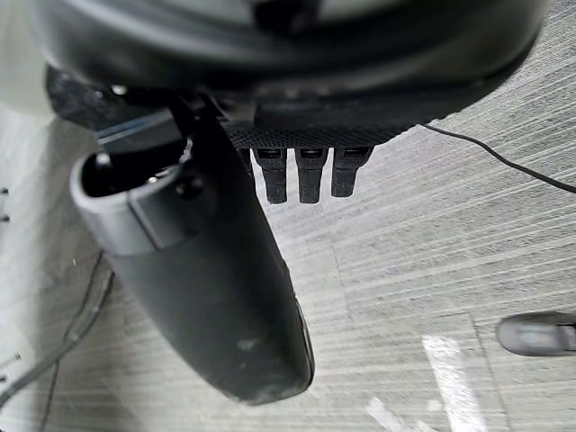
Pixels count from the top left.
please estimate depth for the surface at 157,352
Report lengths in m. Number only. 1.104
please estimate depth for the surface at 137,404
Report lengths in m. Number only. 1.126
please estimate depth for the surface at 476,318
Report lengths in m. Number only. 0.524
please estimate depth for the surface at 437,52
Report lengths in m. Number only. 0.044
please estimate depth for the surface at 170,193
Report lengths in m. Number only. 0.049
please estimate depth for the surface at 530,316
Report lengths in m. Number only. 0.479
